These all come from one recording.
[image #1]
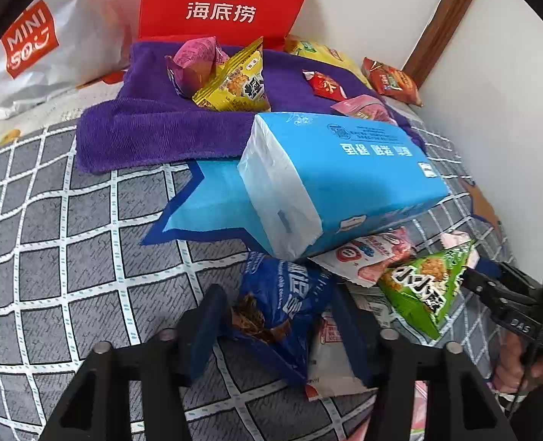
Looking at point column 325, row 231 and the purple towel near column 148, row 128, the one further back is the purple towel near column 148, row 128.
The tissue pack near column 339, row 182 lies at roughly 11.4cm from the camera.
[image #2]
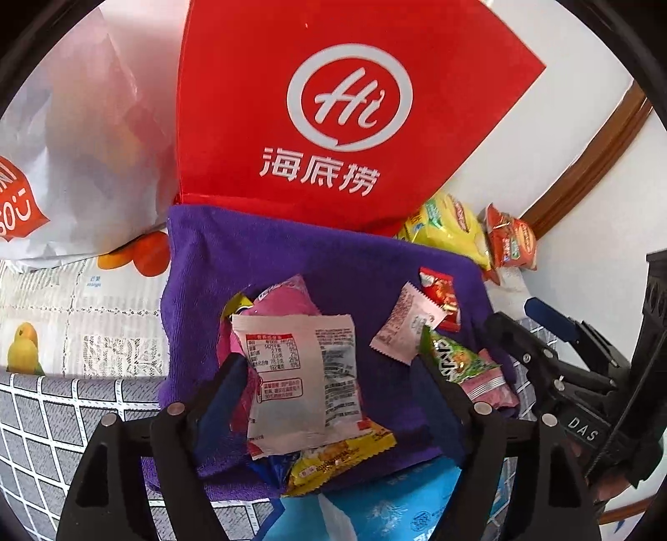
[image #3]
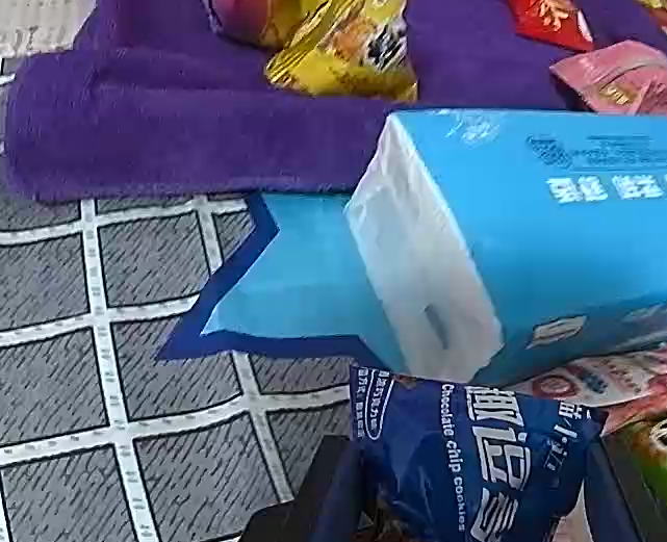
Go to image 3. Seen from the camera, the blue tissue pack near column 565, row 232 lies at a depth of 18.0cm.
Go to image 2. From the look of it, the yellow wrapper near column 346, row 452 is 11.5cm from the camera.
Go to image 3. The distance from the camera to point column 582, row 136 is 21.0cm.
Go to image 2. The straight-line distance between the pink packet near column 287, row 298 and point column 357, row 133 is 12.5cm.
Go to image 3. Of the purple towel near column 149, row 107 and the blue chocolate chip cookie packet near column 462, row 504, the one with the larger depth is the purple towel.
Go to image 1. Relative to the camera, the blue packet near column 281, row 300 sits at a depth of 10.5cm.
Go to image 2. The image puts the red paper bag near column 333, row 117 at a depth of 14.4cm.
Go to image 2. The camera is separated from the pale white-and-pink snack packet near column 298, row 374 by 11.8cm.
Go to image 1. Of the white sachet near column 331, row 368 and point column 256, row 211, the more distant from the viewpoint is point column 256, row 211.
